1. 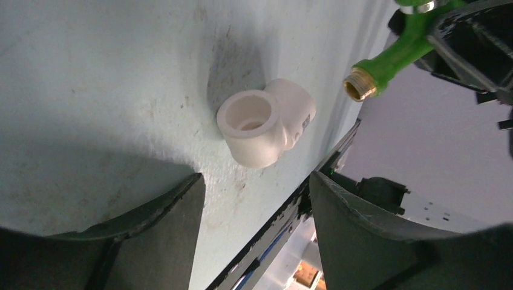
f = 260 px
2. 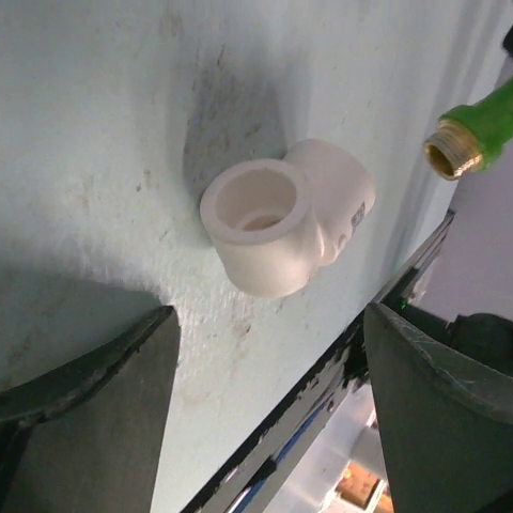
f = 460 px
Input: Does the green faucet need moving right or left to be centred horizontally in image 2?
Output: Left.
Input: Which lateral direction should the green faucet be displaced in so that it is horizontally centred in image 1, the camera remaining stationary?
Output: Left.
